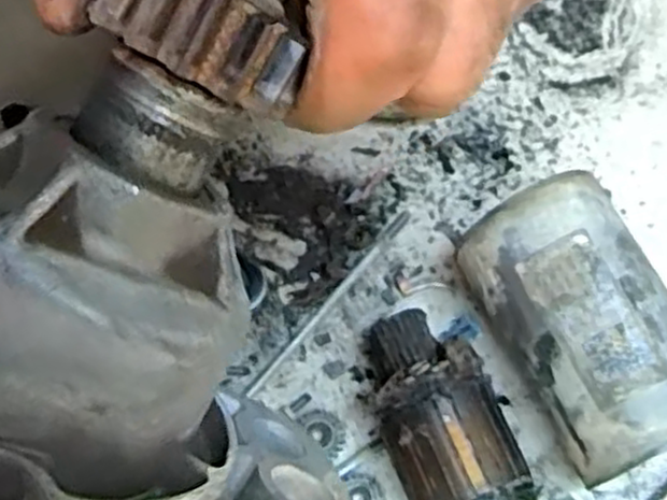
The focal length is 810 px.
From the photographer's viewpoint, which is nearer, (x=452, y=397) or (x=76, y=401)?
(x=76, y=401)

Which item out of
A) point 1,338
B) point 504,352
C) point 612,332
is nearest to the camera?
point 1,338

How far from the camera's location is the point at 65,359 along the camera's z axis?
0.375ft

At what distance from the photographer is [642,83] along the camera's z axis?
0.382m

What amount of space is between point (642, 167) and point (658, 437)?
151 mm

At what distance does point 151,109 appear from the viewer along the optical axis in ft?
0.409

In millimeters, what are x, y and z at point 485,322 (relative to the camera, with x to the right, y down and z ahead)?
(64, 30, 334)

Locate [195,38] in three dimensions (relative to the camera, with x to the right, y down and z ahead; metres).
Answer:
(-0.020, -0.031, 0.121)

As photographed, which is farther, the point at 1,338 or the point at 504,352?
the point at 504,352

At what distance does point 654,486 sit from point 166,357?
0.254 meters

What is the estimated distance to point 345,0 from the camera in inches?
4.69

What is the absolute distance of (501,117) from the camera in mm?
379

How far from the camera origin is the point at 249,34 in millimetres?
121

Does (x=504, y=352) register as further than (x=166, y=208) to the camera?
Yes

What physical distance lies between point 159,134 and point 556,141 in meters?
0.280

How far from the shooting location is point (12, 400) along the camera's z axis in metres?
0.114

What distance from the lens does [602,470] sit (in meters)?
0.269

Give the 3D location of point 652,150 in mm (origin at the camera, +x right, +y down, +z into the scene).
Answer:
(150, -47, 370)

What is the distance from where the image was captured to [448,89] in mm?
136

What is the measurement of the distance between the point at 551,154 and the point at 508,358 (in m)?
0.103

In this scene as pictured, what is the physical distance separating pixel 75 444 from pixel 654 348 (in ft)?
0.681

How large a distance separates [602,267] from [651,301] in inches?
0.82

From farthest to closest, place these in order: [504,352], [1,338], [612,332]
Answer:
[504,352]
[612,332]
[1,338]
